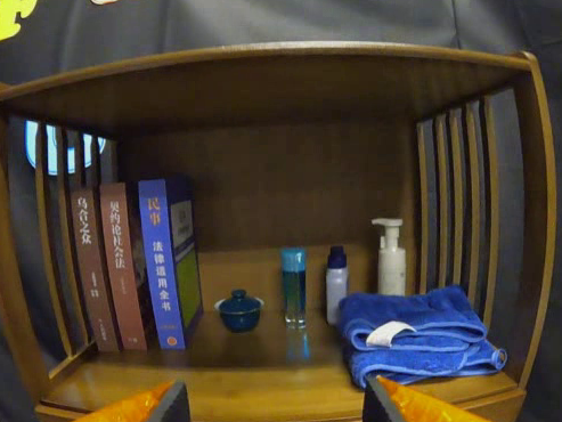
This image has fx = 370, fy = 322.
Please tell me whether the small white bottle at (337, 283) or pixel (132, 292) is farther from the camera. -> small white bottle at (337, 283)
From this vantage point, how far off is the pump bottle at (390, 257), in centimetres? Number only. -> 60.0
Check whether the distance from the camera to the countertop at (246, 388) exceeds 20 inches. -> no
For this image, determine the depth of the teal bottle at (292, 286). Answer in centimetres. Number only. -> 60.1
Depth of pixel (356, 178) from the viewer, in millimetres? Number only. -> 699
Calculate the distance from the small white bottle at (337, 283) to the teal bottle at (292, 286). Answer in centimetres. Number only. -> 7.6
